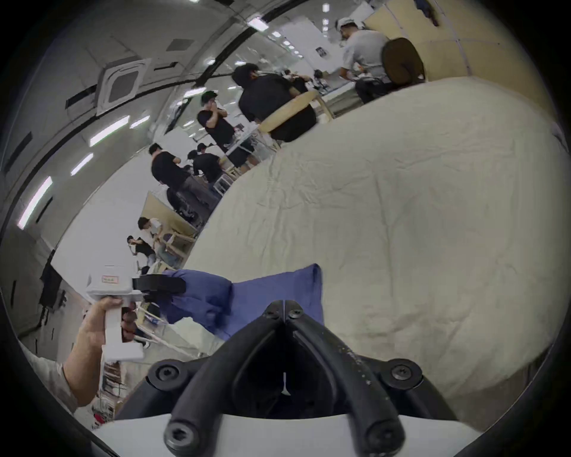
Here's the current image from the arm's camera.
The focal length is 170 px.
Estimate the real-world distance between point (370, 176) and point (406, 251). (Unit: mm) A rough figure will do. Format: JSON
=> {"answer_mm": 214}
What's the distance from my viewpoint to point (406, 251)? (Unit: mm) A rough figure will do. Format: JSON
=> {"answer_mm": 210}
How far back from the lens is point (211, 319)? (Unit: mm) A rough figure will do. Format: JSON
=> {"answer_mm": 313}
